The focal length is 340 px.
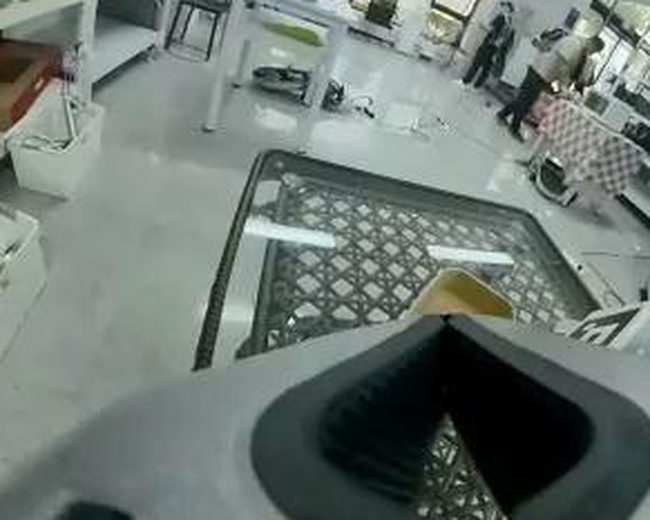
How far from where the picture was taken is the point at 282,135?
1.933m

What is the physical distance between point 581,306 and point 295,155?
1.950 feet

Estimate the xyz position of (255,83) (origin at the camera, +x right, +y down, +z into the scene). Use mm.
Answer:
(-569, -1234, 2318)

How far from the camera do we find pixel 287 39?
1418mm

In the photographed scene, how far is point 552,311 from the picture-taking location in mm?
499

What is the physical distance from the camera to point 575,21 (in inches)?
123.50

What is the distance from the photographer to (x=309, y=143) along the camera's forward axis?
76.65 inches

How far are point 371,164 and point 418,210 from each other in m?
1.489

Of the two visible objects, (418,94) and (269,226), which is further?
(418,94)

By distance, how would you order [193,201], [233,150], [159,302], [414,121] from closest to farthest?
[159,302] → [193,201] → [233,150] → [414,121]

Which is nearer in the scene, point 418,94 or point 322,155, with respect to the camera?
point 322,155

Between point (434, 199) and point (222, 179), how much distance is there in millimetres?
1151

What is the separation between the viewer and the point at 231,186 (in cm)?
152.5

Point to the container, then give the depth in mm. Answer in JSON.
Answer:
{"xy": [461, 300], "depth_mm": 444}

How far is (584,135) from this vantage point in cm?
205.4

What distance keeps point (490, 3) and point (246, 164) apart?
4.709 metres

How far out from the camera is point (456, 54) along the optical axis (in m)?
4.299

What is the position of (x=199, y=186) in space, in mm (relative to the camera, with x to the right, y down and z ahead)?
(-539, -288, 1466)
